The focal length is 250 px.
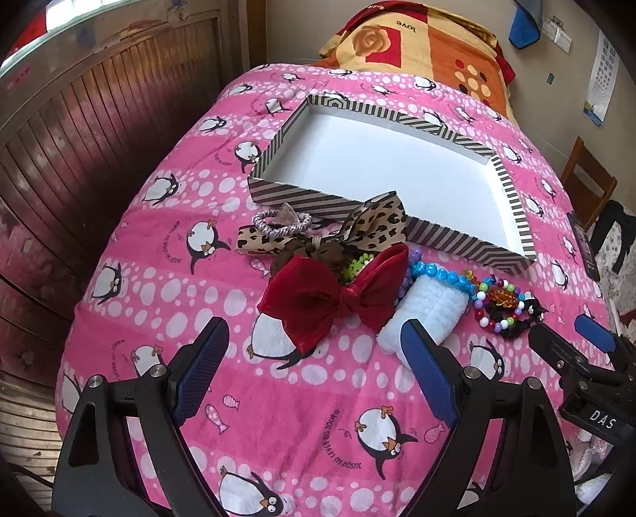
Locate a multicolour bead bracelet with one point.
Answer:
[497,314]

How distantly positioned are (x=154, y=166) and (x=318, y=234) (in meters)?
0.427

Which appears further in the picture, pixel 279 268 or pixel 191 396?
pixel 279 268

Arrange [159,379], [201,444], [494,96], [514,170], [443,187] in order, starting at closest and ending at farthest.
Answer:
[159,379]
[201,444]
[443,187]
[514,170]
[494,96]

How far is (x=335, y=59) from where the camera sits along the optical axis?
49.9 cm

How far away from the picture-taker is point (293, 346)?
0.183 m

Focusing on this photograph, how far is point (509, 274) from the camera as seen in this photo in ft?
0.753

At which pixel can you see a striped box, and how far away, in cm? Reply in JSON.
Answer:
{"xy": [286, 195], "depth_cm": 22.6}

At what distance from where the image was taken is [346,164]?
0.956 ft

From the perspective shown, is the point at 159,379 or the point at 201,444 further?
the point at 201,444

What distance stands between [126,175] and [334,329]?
448 millimetres

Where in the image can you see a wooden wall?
[80,167]

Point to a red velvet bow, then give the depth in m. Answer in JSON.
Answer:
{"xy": [334, 296], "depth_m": 0.162}

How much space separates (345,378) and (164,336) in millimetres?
154

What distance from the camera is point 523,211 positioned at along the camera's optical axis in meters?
0.233

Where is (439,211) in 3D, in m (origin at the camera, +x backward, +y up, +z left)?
(-0.264, 0.059, -0.150)

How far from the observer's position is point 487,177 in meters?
0.320

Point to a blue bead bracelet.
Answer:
[445,275]

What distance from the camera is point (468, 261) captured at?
0.768 feet

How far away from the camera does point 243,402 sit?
0.157m

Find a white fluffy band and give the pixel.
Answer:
[425, 314]

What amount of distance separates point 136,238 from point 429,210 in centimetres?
34.0

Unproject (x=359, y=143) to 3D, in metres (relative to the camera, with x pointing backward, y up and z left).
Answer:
(-0.319, 0.168, -0.063)
